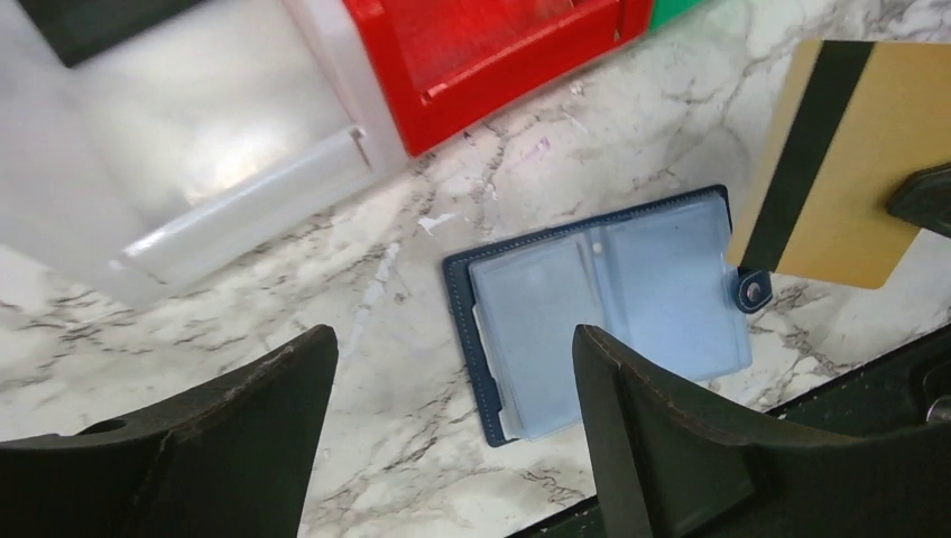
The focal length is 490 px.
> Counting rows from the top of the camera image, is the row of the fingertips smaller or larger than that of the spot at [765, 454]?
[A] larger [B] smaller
[B]
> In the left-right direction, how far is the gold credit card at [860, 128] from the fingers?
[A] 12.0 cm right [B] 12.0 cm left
[A]
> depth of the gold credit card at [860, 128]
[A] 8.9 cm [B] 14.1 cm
[B]
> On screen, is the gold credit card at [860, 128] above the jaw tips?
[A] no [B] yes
[B]
